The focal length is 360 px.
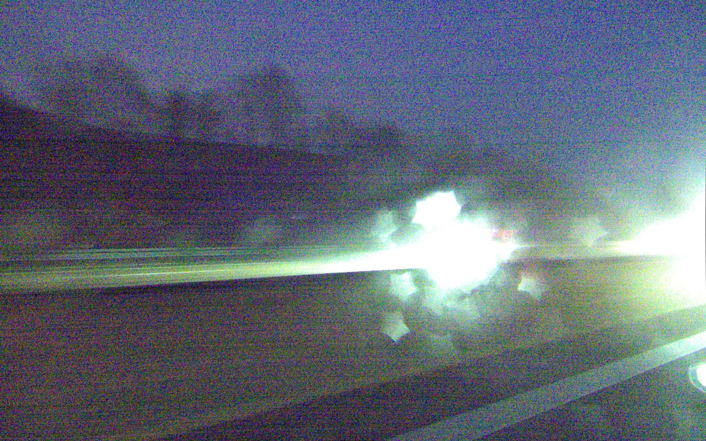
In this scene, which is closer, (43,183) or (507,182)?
(43,183)

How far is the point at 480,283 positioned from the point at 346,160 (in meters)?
43.6

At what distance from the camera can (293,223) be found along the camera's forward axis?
33581 millimetres

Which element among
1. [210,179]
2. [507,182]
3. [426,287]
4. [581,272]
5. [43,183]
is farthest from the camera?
[507,182]

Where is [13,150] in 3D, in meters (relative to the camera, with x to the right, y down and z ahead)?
(-29.27, -5.99, 31.01)

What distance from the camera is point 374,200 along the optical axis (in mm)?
42110

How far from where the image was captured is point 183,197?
31.4 metres

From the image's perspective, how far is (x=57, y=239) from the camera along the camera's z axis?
76.0 feet

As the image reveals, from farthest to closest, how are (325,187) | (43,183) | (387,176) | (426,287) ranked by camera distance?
1. (387,176)
2. (325,187)
3. (43,183)
4. (426,287)

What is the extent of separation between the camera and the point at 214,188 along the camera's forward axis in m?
34.4

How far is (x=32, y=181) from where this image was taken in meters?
27.4

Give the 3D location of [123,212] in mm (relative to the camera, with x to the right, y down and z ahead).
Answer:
(-17495, -798, 27301)

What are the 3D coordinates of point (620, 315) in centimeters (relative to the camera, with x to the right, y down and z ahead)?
(419, 140, 573)

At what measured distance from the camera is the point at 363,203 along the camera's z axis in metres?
37.3

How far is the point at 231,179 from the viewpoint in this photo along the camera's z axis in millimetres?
36474

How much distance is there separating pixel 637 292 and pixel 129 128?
1597 inches

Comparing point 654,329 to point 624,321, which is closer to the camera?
point 654,329

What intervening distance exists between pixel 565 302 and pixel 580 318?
0.30 metres

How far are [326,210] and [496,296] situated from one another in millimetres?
33259

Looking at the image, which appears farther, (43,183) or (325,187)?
(325,187)

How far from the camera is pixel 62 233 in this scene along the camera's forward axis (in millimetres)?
23776

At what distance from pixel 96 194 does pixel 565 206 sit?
51582 mm

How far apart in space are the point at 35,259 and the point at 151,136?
1971 cm
